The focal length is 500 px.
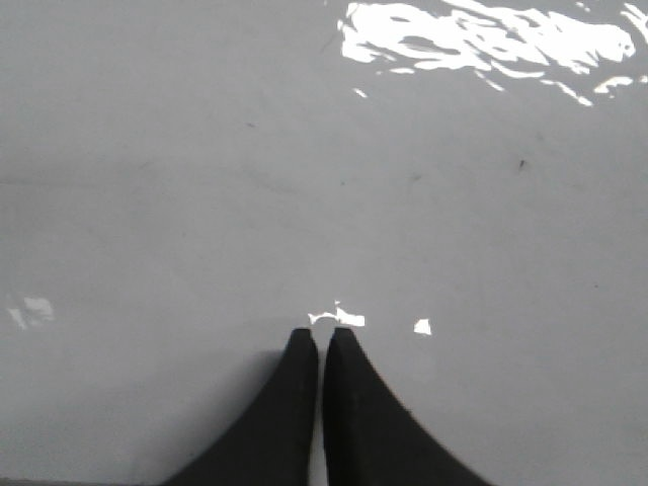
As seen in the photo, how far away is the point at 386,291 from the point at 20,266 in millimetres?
97

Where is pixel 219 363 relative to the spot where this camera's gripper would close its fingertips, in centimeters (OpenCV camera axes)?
(-2.7, 0.3, 1.3)

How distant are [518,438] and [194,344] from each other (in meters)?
0.09

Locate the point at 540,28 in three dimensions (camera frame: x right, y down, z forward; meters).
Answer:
(0.065, -0.058, 0.152)

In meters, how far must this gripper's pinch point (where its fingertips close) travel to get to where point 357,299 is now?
0.03

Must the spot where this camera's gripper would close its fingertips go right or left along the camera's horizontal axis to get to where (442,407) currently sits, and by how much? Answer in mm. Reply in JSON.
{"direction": "right", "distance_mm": 32}

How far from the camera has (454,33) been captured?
150 millimetres

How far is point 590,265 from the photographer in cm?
14.3

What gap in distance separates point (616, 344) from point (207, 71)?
137mm

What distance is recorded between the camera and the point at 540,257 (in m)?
0.14

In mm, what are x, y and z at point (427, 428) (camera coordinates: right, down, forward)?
(27, 54, 132)

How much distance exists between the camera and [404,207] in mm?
140

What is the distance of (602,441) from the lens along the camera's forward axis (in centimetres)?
13.6

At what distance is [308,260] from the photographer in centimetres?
13.7

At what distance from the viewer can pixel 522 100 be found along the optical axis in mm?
149

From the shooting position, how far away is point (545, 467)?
13.5 cm

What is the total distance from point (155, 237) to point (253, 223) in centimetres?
2.6

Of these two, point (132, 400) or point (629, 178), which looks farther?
point (629, 178)

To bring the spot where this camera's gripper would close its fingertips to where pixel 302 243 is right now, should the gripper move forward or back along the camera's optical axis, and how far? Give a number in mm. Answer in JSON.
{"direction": "forward", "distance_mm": 21}

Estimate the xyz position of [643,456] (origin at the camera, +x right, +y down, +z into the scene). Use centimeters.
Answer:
(8.6, 6.3, 13.6)

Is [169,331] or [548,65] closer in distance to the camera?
[169,331]

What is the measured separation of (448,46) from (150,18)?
8.6 cm

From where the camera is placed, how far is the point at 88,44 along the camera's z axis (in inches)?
5.46

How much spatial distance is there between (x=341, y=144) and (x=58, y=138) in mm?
77
